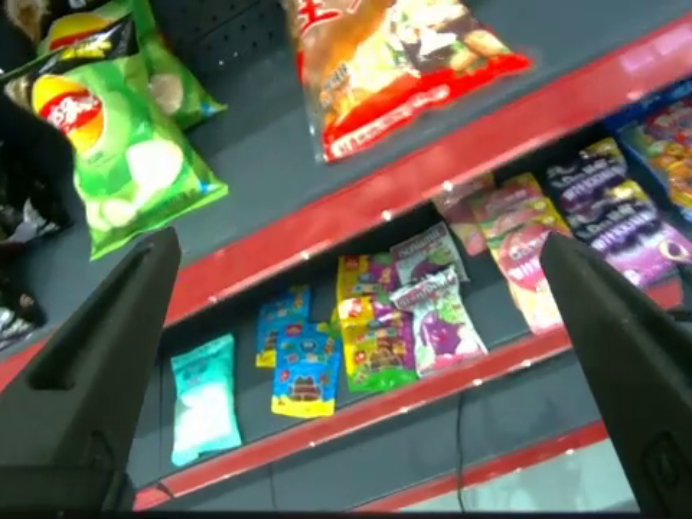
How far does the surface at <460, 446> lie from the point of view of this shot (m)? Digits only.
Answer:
0.991
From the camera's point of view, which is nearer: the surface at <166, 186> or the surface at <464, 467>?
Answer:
surface at <166, 186>
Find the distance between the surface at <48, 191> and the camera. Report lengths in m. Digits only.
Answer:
0.569
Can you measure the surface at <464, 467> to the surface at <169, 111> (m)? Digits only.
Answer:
0.856
